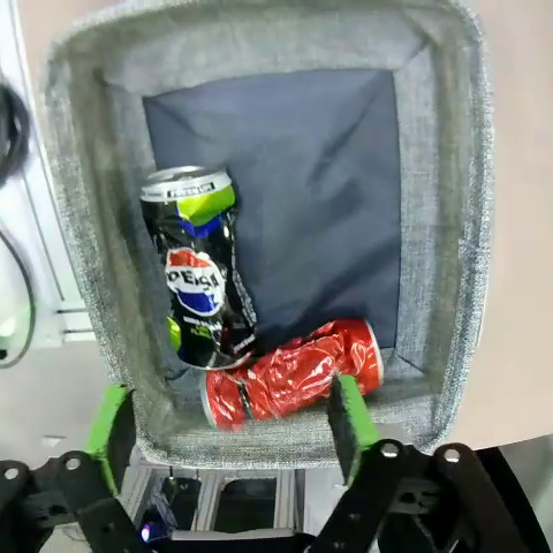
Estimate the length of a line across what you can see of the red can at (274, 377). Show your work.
True size ≈ 12.8 cm
Endpoints: (204, 397), (378, 349)
Apparent size = √((378 - 204)² + (397 - 349)²) = 180 px
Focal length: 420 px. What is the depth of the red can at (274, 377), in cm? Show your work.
Distance = focal length × true size / apparent size = 420 × 12.8 / 180 = 29.9 cm
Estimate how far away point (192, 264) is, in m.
0.25
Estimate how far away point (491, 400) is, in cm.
31.6
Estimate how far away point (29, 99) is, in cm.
40.6
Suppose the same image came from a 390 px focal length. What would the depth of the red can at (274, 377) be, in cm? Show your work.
Distance = focal length × true size / apparent size = 390 × 12.8 / 180 = 27.7 cm
